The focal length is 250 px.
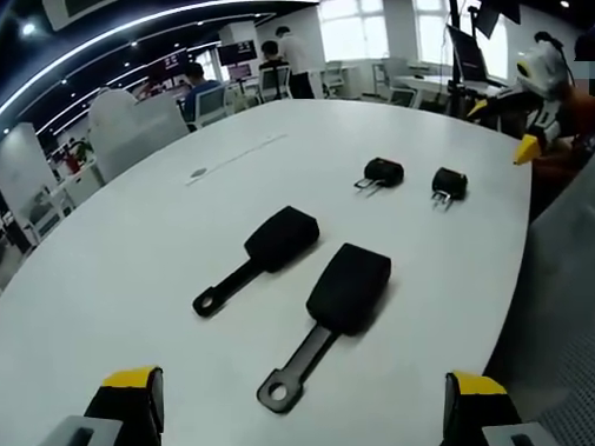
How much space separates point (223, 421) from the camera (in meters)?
0.144

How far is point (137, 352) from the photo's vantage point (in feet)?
0.660

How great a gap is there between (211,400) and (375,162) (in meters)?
0.361

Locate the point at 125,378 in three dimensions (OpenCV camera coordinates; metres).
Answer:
(-0.072, 0.061, 0.070)

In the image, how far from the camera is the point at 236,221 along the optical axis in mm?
347

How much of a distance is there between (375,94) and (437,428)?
450.5 cm

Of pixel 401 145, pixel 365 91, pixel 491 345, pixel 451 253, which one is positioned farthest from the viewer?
pixel 365 91

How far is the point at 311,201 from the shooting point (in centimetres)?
35.1

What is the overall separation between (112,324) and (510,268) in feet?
1.579

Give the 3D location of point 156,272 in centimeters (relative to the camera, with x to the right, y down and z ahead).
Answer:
(-19.2, 6.2, 29.6)

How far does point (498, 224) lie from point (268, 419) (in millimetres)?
346

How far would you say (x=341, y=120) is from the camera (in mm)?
652

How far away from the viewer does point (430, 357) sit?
6.23 inches

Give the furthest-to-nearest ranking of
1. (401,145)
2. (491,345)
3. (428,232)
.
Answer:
1. (401,145)
2. (428,232)
3. (491,345)

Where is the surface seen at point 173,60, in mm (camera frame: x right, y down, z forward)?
(-2156, -2944, 3348)

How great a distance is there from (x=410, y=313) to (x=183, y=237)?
1.033ft

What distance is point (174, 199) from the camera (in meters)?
0.453

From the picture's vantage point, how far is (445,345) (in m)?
0.162

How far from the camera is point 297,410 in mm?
147

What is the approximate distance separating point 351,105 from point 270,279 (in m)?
0.749

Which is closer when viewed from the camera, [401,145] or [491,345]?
[491,345]

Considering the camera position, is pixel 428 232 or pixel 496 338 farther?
pixel 428 232

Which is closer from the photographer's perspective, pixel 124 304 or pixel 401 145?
pixel 124 304
